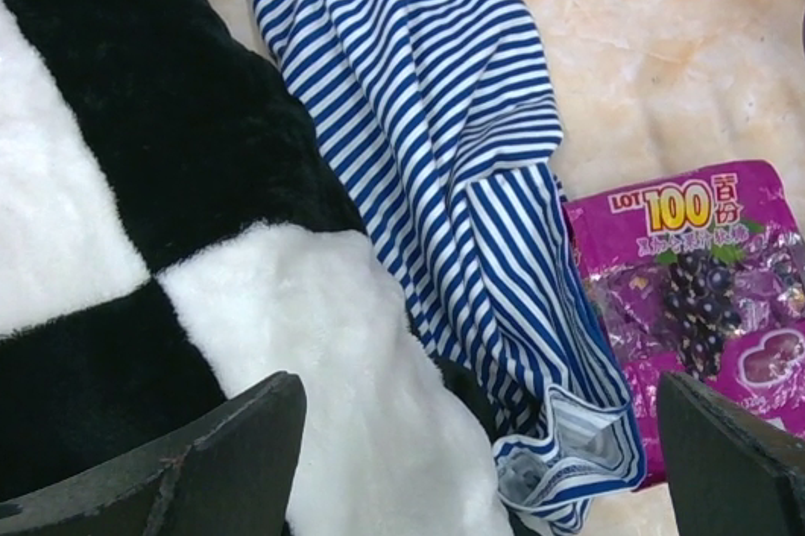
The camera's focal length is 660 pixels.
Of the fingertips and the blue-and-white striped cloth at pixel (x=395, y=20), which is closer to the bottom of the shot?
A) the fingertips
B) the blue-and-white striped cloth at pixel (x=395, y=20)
A)
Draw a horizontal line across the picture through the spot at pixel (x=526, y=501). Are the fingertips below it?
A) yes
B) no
B)
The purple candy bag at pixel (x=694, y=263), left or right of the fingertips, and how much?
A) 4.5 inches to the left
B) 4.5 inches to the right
B)
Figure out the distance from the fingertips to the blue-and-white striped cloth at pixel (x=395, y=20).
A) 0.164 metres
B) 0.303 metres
B)
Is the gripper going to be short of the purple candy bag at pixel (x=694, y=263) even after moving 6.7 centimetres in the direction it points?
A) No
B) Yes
B)
